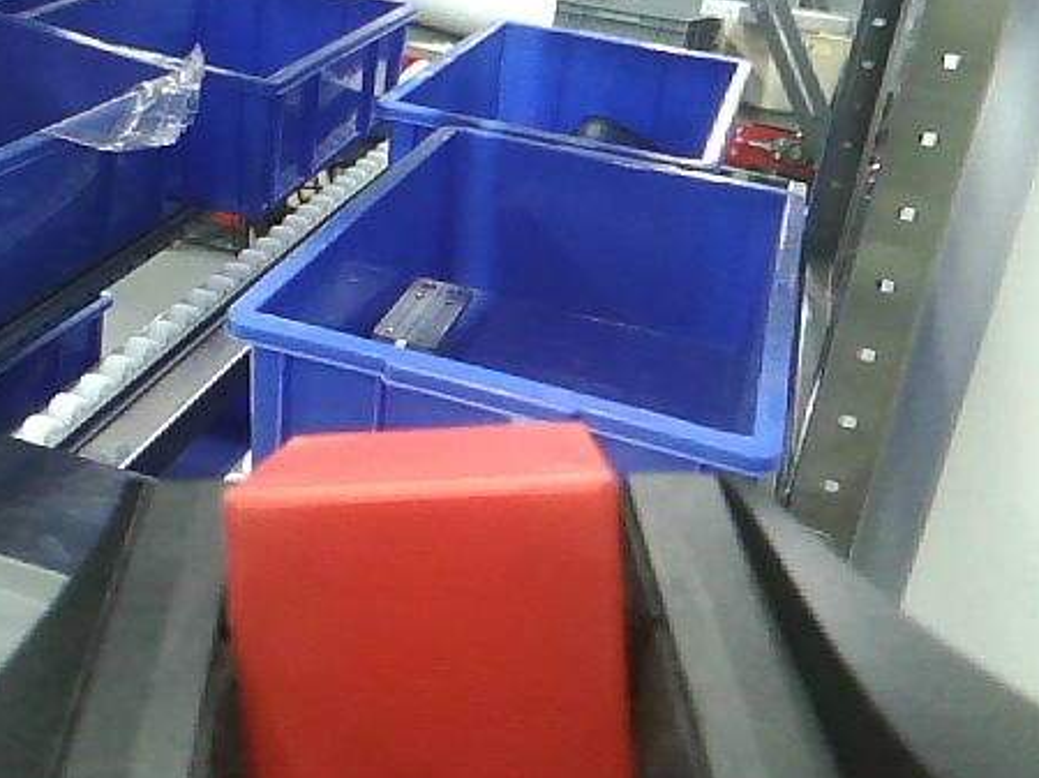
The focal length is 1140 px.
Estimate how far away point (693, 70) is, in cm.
147.8
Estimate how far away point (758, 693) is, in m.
0.077
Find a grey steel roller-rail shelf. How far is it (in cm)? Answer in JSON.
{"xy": [876, 195], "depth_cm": 74.2}
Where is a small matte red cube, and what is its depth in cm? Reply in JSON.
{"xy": [428, 589], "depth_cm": 8.5}
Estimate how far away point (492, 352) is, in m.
1.075
